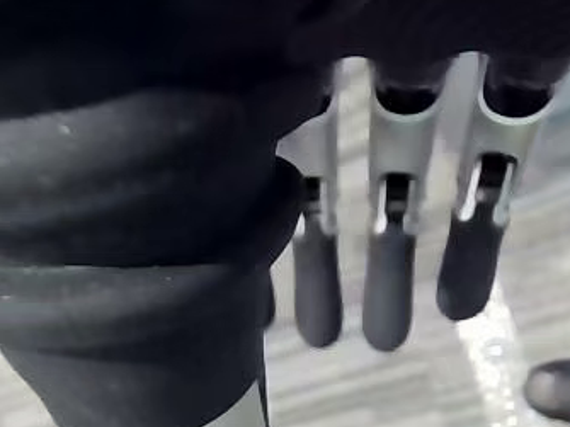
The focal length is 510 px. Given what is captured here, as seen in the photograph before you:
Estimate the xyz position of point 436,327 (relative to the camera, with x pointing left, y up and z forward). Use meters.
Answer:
(-0.182, -0.136, 0.587)

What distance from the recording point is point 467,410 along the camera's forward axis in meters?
0.554

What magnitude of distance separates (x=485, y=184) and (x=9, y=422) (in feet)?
3.449

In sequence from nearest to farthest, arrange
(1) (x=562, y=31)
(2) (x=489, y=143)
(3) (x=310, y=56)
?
(3) (x=310, y=56)
(1) (x=562, y=31)
(2) (x=489, y=143)

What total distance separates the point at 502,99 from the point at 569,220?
19.35 inches

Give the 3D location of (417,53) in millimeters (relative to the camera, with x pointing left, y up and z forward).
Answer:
(-20, 23, 76)

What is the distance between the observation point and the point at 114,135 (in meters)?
0.050

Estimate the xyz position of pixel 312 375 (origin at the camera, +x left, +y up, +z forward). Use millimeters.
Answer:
(-37, -213, 661)

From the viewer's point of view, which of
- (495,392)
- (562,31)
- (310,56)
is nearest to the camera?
(310,56)

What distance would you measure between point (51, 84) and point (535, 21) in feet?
0.204

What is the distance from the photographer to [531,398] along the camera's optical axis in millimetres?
504

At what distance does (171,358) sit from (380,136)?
74 millimetres

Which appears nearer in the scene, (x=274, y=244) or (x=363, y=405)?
(x=274, y=244)

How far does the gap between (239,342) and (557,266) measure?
537 mm

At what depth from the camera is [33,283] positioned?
61 mm

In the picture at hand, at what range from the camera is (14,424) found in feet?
3.079

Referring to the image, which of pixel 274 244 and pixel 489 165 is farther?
pixel 489 165

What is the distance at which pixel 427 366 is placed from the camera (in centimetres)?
58.8

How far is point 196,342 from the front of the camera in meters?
0.069

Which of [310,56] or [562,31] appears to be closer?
[310,56]

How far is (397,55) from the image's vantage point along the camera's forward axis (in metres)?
0.077

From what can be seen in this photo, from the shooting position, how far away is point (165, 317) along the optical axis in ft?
0.210

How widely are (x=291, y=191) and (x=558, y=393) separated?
53.6 cm
